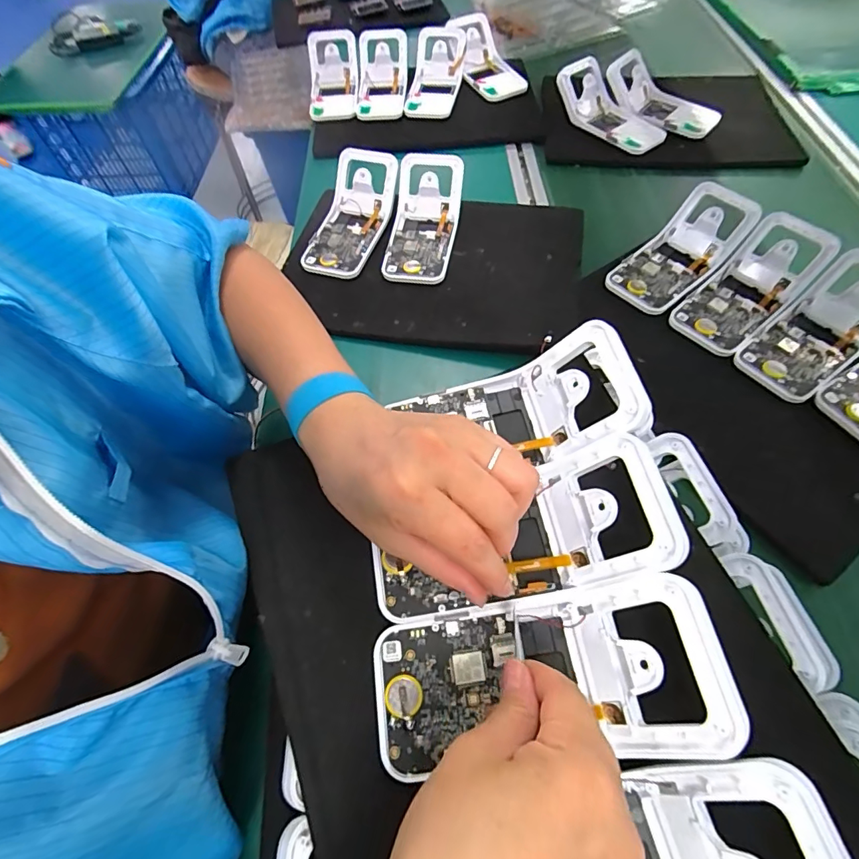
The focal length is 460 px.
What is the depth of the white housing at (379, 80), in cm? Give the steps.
Edge pixels: (384, 29), (380, 120)
Physical size ≈ 14.6 cm
Size in the image = √((384 - 380)² + (120 - 29)²) = 91 px
Depth = focal length · physical size / size in the image = 460 · 14.6 / 91 = 73.8 cm
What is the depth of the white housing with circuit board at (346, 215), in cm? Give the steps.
Edge pixels: (378, 152), (330, 277)
Physical size ≈ 16.3 cm
Size in the image = √((378 - 330)² + (277 - 152)²) = 134 px
Depth = focal length · physical size / size in the image = 460 · 16.3 / 134 = 56.0 cm
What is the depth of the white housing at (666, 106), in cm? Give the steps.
Edge pixels: (610, 64), (706, 136)
Physical size ≈ 17.8 cm
Size in the image = √((706 - 610)² + (136 - 64)²) = 120 px
Depth = focal length · physical size / size in the image = 460 · 17.8 / 120 = 68.2 cm
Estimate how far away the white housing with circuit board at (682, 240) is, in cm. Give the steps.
Edge pixels: (628, 304), (741, 194)
Physical size ≈ 17.5 cm
Size in the image = √((741 - 628)² + (304 - 194)²) = 158 px
Depth = focal length · physical size / size in the image = 460 · 17.5 / 158 = 50.9 cm
